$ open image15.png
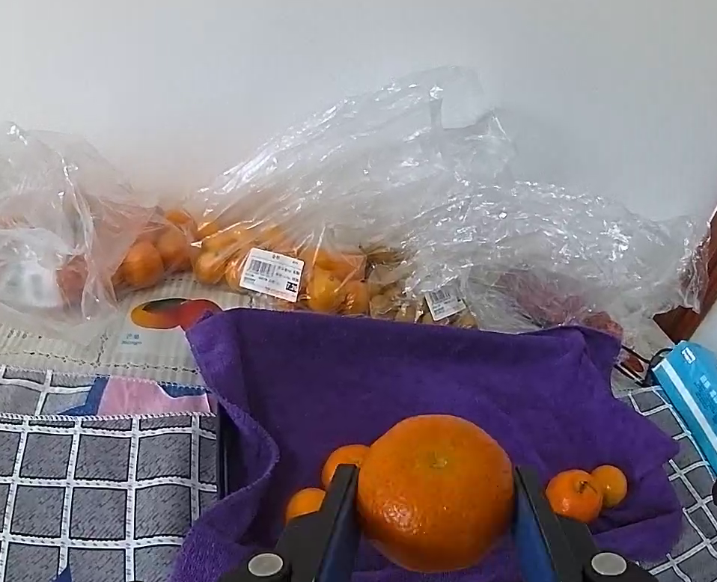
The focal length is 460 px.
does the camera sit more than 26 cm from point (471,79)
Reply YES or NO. YES
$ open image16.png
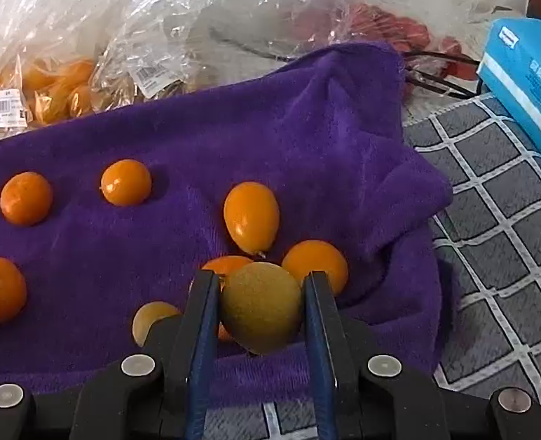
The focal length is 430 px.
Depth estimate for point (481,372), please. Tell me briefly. Roughly 18.7 cm from the viewpoint.
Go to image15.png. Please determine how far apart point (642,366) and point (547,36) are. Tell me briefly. About 40.3 cm apart.
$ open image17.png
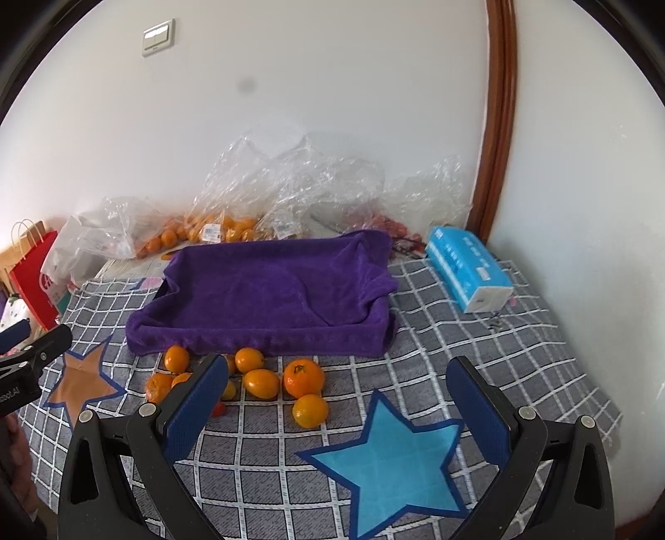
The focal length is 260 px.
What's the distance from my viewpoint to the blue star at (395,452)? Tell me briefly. Estimated at 20.1 cm.
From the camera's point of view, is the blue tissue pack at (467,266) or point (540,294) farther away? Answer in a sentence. Point (540,294) is further.
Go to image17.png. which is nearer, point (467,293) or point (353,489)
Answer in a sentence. Point (353,489) is nearer.
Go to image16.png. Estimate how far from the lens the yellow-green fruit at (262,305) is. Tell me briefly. Looks like 10.8 cm.
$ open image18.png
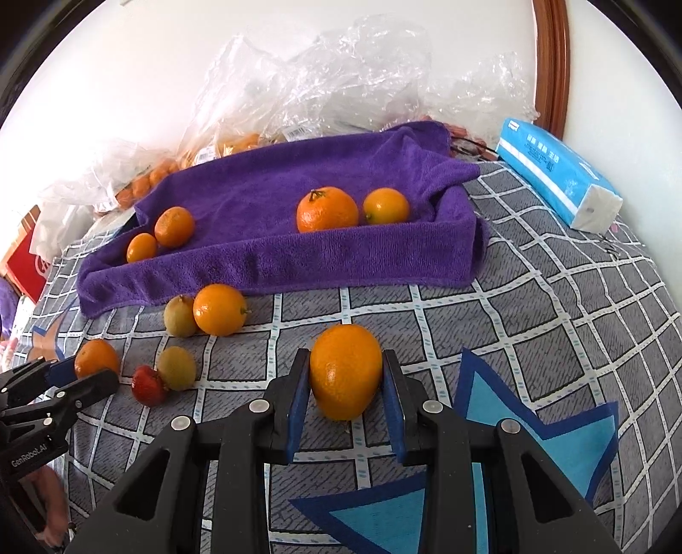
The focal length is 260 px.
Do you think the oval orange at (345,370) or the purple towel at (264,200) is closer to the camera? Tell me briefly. The oval orange, it seems.
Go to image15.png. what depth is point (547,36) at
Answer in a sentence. The depth is 41.2 cm.
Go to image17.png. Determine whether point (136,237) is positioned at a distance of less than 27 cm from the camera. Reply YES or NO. NO
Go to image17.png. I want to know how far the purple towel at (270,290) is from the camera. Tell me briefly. Roughly 37.9 cm.
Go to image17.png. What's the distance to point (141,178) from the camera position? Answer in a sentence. That's 47.0 cm.
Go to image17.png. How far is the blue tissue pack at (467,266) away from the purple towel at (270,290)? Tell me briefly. About 29.6 cm.
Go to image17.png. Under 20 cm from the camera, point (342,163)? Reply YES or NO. NO
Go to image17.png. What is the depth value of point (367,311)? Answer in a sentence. Point (367,311) sits about 33.4 cm away.
